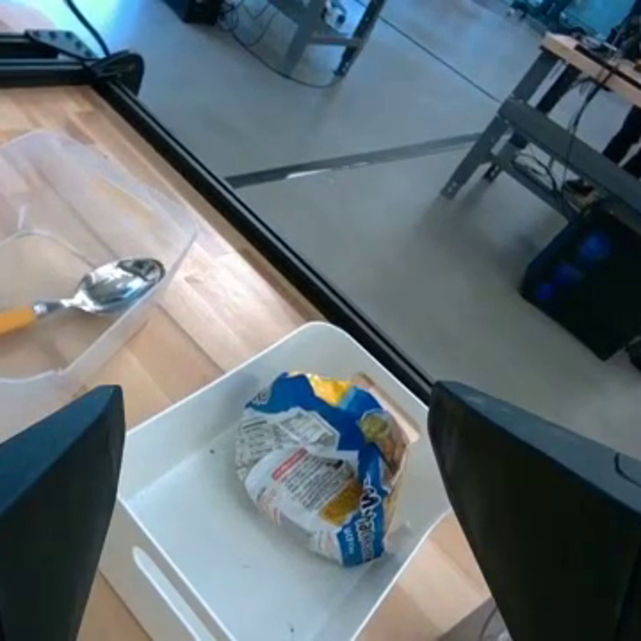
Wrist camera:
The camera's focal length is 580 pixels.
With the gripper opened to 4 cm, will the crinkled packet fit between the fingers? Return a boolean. false
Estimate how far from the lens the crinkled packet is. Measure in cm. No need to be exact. 31 cm
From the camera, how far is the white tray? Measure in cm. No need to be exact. 34 cm
